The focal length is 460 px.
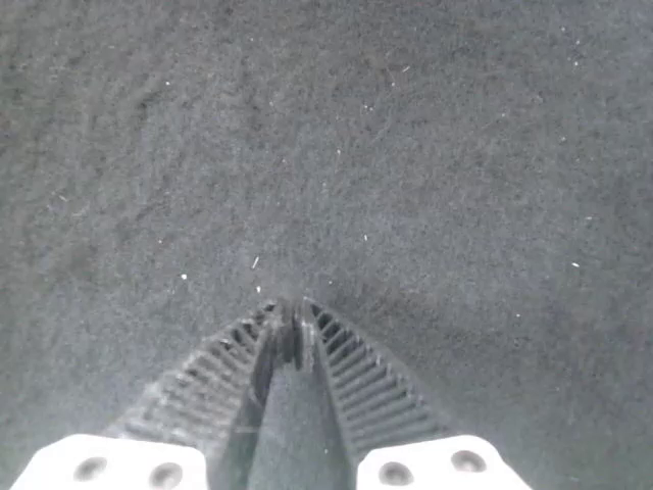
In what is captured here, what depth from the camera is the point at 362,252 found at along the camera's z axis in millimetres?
144

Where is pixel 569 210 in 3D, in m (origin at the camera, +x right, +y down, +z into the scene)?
(0.078, -0.009, 0.146)

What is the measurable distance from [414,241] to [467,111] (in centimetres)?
4.5

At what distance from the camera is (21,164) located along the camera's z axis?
148 millimetres

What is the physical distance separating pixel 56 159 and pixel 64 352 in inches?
2.38

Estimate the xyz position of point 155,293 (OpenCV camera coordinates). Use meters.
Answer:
(-0.051, 0.017, 0.143)

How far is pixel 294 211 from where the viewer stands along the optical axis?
0.14 meters

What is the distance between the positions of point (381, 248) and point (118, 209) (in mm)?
83

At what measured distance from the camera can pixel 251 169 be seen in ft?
0.48

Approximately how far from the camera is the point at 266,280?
0.14 meters

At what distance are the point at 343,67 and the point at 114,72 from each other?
2.90 inches

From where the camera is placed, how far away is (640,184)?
14.0 cm

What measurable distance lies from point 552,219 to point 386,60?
0.07 m

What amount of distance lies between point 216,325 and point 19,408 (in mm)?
66

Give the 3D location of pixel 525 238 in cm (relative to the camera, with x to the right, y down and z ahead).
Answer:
(6.5, 0.0, 14.6)

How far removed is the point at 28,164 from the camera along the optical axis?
5.82 inches

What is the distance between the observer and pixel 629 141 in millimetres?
141

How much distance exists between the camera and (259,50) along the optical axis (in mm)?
148
